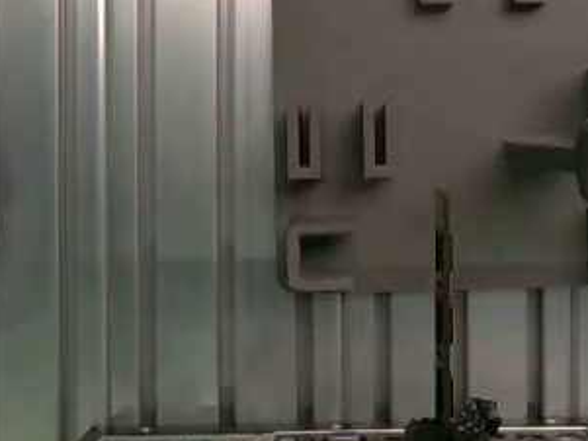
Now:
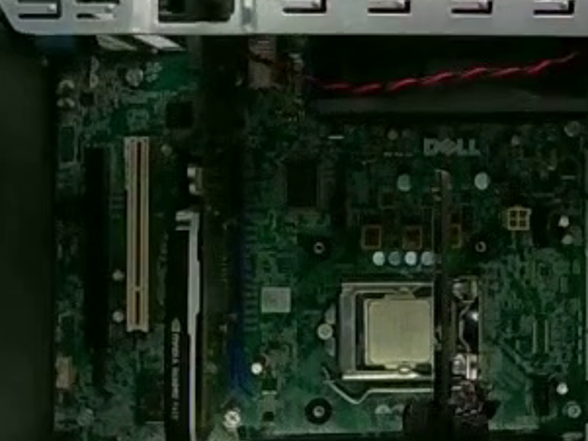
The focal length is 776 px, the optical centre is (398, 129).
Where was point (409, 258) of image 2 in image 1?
out of view
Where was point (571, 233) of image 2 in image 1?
out of view
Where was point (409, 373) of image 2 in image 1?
out of view
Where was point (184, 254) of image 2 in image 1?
out of view
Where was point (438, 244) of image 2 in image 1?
out of view
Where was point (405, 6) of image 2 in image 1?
out of view
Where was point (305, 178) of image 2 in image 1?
out of view
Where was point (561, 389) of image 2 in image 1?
out of view
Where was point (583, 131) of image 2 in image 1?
out of view
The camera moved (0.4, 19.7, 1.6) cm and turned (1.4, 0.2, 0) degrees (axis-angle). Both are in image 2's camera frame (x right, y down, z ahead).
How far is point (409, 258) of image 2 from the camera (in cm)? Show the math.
In image 1: out of view, so can't triangulate
Estimated depth ≈ 35.2 cm
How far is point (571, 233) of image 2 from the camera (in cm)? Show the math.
In image 1: out of view, so can't triangulate
Estimated depth ≈ 36.5 cm
